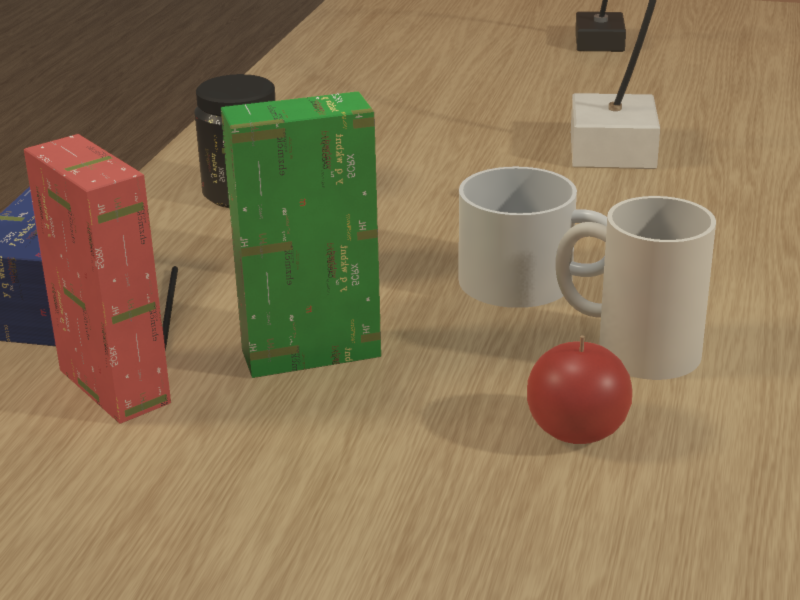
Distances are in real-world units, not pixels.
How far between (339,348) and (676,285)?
0.752 ft

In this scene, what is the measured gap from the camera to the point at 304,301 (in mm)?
894

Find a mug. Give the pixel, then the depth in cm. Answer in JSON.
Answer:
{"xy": [517, 242], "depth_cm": 96.4}

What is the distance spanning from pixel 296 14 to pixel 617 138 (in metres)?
3.324

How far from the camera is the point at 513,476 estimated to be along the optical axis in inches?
31.84

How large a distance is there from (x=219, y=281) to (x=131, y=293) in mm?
204

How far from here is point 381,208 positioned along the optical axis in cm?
114.4

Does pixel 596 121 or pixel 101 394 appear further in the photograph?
pixel 596 121

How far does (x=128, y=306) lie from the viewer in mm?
834

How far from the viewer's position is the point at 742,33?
1.541 m

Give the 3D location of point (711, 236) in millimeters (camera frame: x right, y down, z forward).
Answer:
(200, -41, 866)

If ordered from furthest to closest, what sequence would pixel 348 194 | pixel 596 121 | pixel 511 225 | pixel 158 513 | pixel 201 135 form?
pixel 596 121 > pixel 201 135 > pixel 511 225 > pixel 348 194 > pixel 158 513

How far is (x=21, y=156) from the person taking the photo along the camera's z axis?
3372mm

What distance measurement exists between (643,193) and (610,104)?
0.106 metres

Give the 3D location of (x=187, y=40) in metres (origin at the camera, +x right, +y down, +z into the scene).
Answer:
(-0.657, -0.802, 4.163)

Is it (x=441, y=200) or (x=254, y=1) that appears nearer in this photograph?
(x=441, y=200)

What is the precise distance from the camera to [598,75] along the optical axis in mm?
1426

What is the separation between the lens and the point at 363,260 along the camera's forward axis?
35.10 inches
